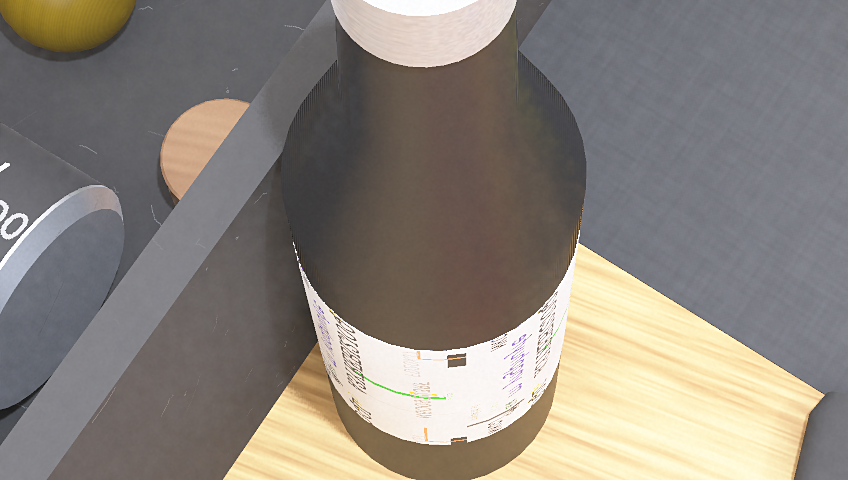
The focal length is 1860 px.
Along the camera's viewing axis, the bottle at (436, 232) is 0.335m out.
The spot at (283, 14) sits 0.527m from the camera.
From the bottle at (436, 232) to the spot at (37, 37) it is 0.206m.
The spot at (833, 140) lies at a distance from the spot at (489, 475) of about 0.134m.
The vector from the spot at (283, 14) to the spot at (111, 434) has a length of 0.180m.
